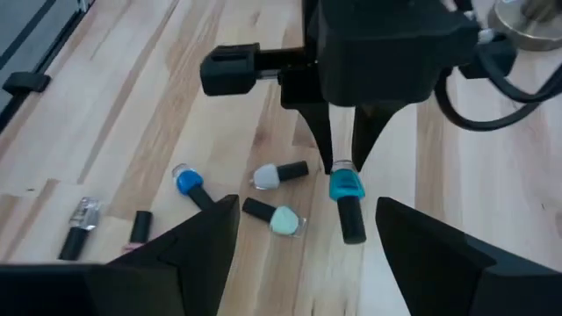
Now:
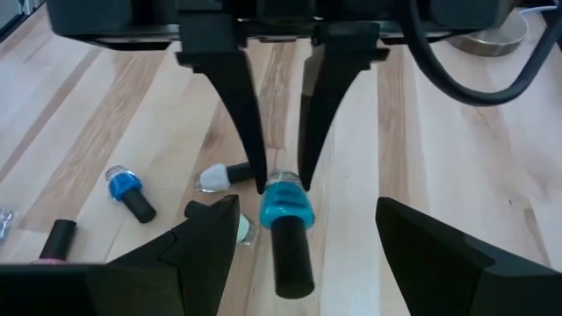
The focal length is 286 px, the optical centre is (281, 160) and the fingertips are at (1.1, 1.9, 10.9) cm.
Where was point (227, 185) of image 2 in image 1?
[278, 183]
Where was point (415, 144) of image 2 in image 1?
[452, 145]
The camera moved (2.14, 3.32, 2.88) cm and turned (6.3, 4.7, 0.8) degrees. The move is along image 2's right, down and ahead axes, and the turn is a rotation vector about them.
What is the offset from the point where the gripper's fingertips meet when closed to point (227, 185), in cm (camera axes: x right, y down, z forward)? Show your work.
In image 1: (278, 183)
Lens distortion: small
With the camera's turn undone = (278, 183) rotated by (-6.3, -4.7, -0.8) degrees = (255, 215)
Disparity in y = 215 - 185 = 30 px
Pixels from centre = 215 - 160 = 55 px
Depth = (focal length · move down - pixels from centre · move ahead) / disparity = (286 · 3.32 - 55 · 2.88) / 30 = (949.52 - 158.4) / 30 = 791.12 / 30 = 26.4 cm
Right of the camera = (x - centre x) · depth / focal length = (227 - 281) · 26.4 / 286 = -5.0 cm
Down from the camera = (y - centre y) · depth / focal length = (185 - 160) · 26.4 / 286 = 2.3 cm
Offset = (right, down, depth) - fingertips = (-5.0, 2.3, 26.4) - (1.1, 1.9, 10.9) = (-6.1, 0.4, 15.5) cm
Would closing now pinch that exact spot? no
